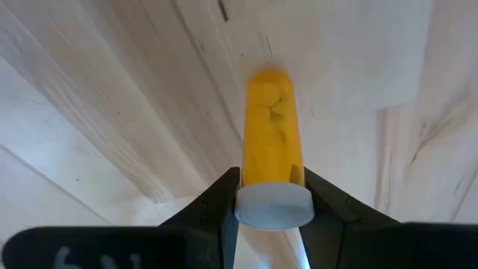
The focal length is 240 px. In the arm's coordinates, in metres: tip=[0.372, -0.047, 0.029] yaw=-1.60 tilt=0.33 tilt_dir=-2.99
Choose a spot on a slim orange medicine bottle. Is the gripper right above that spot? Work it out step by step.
Slim orange medicine bottle: at (272, 138)
Going straight down, the gripper lands at: (256, 130)
Offset right in the picture ≈ 0.001 m
Offset up in the picture ≈ 0.027 m (measured in the arm's xy plane; from this camera angle, the point appears below the landing spot)
Picture right, in the arm's axes = (cos(yaw), sin(yaw)) = (cos(-1.60), sin(-1.60)) = (-0.029, -1.000)
Picture up, in the arm's axes = (-sin(yaw), cos(yaw)) = (1.000, -0.029)
Move = offset right × picture right + offset up × picture up = 0.001 × (-0.029, -1.000) + 0.027 × (1.000, -0.029) = (0.027, -0.002) m
New position = tip + move = (0.372, -0.047) + (0.027, -0.002) = (0.399, -0.049) m
Length of the move = √(0.027² + (-0.002)²) = 0.027 m
Lined up (within 0.02 m)? 0.027 ≥ 0.02, so no
